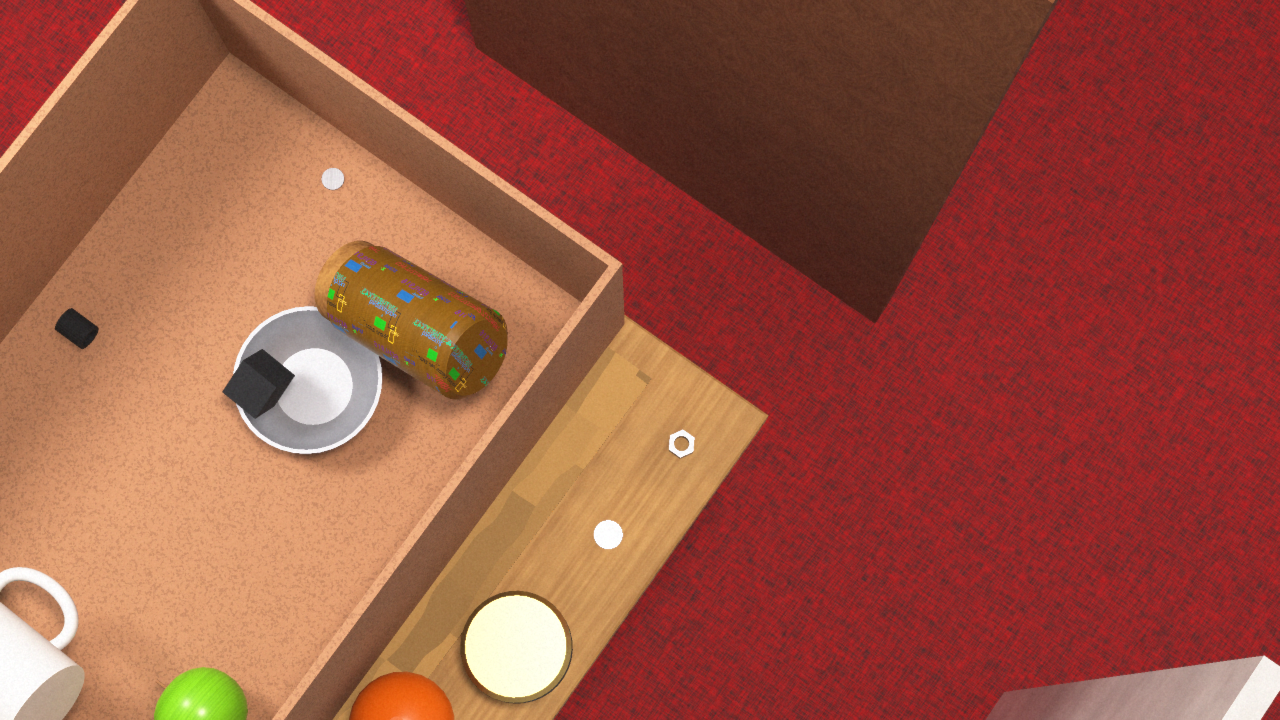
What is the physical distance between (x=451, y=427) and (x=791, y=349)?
80.6 cm

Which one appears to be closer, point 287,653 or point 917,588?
point 287,653

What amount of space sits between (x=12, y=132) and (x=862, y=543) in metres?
1.082

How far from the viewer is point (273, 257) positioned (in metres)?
1.730

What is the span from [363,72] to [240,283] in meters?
0.820

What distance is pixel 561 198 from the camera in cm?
247.3

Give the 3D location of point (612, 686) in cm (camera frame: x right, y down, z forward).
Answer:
(-3.0, 36.0, 237.6)

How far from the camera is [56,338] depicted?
67.66 inches

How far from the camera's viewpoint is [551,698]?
5.484ft

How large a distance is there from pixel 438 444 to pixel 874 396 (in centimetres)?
84.4

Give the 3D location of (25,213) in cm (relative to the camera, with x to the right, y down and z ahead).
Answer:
(-45.6, -10.9, 160.1)

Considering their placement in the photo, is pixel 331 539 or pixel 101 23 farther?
pixel 101 23

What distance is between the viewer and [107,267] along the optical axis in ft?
5.671

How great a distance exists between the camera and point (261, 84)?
5.759 ft

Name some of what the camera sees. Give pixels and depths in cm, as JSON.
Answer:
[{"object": "cap", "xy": [76, 328], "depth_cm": 169.8}, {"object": "bowl", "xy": [318, 385], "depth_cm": 170.8}]

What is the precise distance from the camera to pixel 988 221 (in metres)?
2.468

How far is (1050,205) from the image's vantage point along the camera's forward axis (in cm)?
247.1

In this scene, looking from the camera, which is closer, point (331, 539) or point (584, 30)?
point (331, 539)
